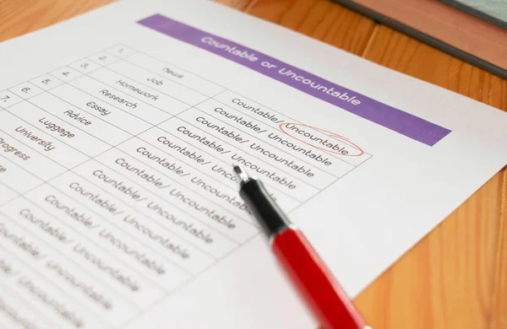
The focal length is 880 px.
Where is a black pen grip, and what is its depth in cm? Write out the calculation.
Location: (264, 207)
Endpoints: (245, 181), (280, 231)
Size in the image = √((280 - 245)² + (231 - 181)²) = 61 px
Physical size ≈ 2.5 cm
Distance from the camera = focal length · physical size / size in the image = 880 · 2.5 / 61 = 36.1 cm
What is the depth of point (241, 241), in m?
0.366
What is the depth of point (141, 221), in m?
0.371
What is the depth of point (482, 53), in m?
0.472
